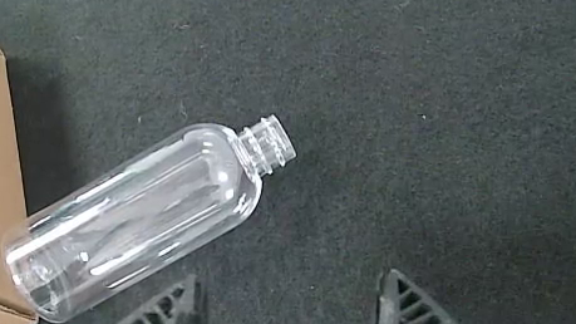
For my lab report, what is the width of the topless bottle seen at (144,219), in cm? 4.0 centimeters.
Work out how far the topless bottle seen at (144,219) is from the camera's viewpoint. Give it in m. 0.203 meters.
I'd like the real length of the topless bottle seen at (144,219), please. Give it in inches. 4.3 inches.
